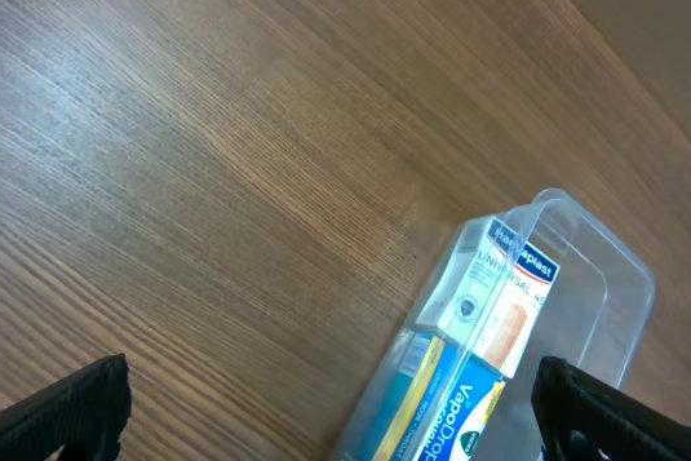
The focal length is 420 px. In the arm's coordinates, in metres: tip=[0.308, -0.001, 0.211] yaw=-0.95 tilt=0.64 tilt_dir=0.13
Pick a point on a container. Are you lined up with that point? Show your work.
Container: at (607, 297)
Spot straight below the gripper: (229, 304)
Error right in the picture ~ 0.295 m
Error up in the picture ~ 0.004 m
Picture right, in the arm's axes = (cos(yaw), sin(yaw)) = (cos(-0.95), sin(-0.95)) = (0.582, -0.813)
Picture up, in the arm's axes = (-sin(yaw), cos(yaw)) = (0.813, 0.582)
Move = error right * picture right + error up * picture up = 0.295 * (0.582, -0.813) + 0.004 * (0.813, 0.582) = (0.175, -0.238) m
Goal = tip + move = (0.308, -0.001) + (0.175, -0.238) = (0.483, -0.239) m
Distance to move = sqrt(0.175**2 + (-0.238)**2) = 0.295 m
Lined up (within 0.02 m)? 0.295 >= 0.02, so no
